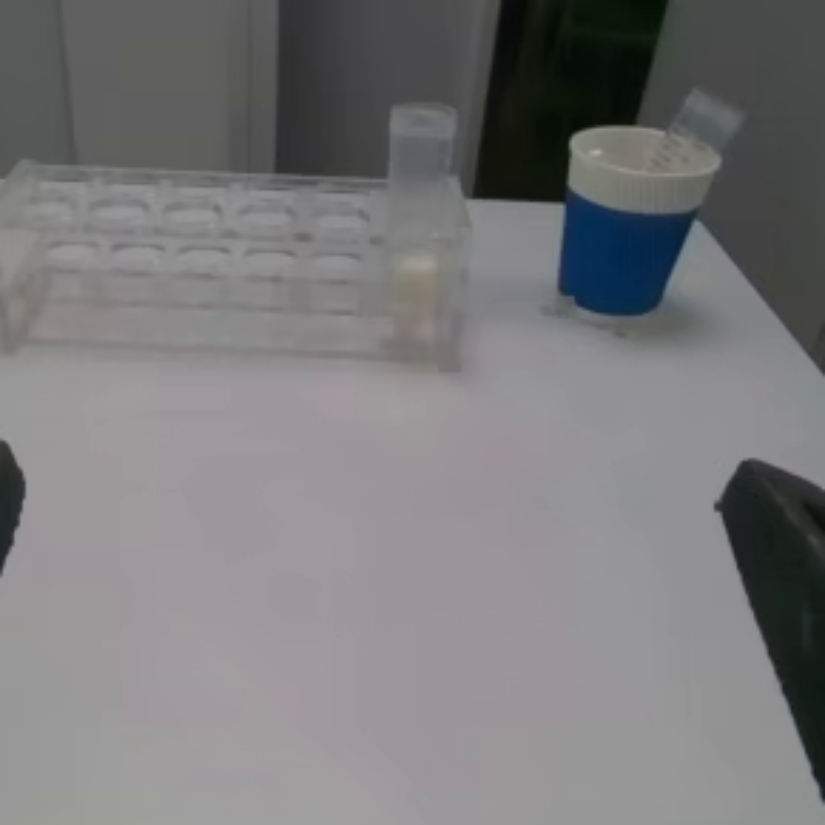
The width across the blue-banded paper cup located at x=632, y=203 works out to 63 mm.
